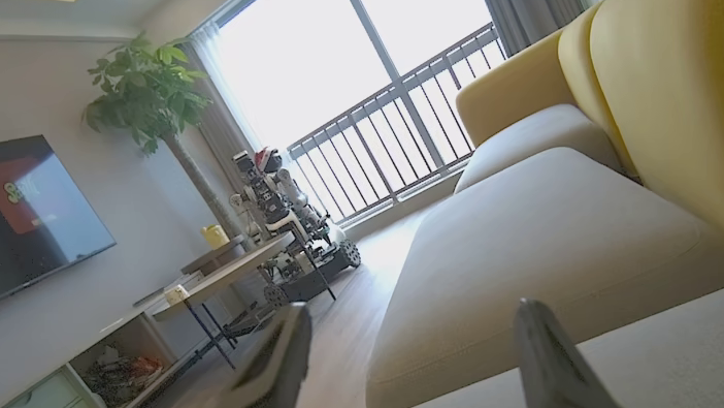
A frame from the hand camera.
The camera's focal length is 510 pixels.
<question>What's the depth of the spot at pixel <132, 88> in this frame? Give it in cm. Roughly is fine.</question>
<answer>The spot at pixel <132, 88> has a depth from the camera of 360 centimetres.</answer>
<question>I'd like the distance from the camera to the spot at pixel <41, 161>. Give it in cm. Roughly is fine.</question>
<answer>The spot at pixel <41, 161> appears at a camera distance of 301 centimetres.</answer>
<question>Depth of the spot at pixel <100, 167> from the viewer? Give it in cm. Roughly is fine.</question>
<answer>In camera coordinates, the spot at pixel <100, 167> has a depth of 345 centimetres.</answer>
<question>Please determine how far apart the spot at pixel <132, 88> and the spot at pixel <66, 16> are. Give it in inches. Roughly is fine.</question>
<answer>The straight-line distance between the spot at pixel <132, 88> and the spot at pixel <66, 16> is 31 inches.</answer>
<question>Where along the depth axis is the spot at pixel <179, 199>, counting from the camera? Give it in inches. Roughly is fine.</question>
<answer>The depth of the spot at pixel <179, 199> is 154 inches.</answer>
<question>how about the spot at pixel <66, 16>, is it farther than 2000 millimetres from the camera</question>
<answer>yes</answer>
